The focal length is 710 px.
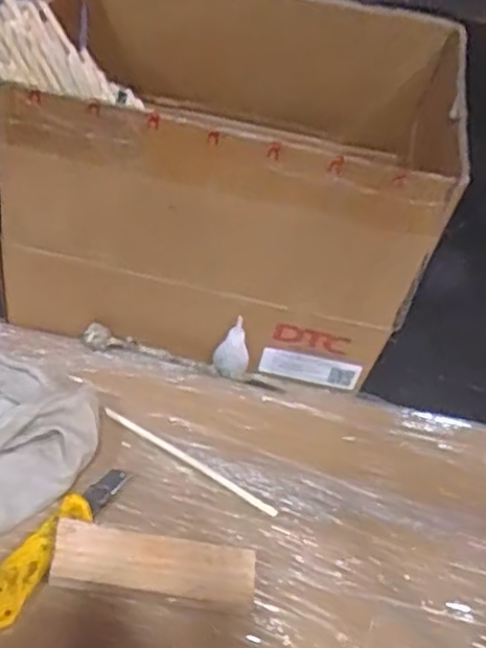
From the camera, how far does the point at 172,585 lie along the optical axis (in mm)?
538

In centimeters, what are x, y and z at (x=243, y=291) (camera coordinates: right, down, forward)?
(-0.3, -2.7, 69.6)

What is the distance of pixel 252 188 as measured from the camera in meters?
0.63

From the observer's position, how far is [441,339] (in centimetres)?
233.7

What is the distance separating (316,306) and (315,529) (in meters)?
0.21

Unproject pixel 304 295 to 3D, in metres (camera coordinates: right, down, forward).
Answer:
(0.053, -0.022, 0.687)

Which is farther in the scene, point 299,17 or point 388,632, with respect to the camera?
point 299,17

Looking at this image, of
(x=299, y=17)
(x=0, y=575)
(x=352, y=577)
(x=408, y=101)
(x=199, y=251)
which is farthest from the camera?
(x=408, y=101)

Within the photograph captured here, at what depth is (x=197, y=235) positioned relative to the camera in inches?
26.49

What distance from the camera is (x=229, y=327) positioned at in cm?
71.9

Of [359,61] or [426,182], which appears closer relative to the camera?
[426,182]

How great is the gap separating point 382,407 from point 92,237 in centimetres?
33.6

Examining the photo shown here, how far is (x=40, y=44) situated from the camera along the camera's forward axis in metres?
0.64

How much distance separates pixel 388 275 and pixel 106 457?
0.29 metres

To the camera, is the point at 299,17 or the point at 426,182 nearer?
the point at 426,182

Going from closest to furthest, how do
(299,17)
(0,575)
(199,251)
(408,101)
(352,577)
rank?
(0,575) < (352,577) < (199,251) < (299,17) < (408,101)

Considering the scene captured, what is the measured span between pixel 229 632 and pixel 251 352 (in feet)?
0.98

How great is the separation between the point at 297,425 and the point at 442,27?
1.333 ft

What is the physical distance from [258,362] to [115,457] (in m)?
0.19

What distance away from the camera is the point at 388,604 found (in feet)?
1.92

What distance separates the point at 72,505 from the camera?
584 millimetres

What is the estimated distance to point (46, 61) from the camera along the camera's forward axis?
644mm

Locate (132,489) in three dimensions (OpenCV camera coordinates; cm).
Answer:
(-10.0, 14.9, 62.2)
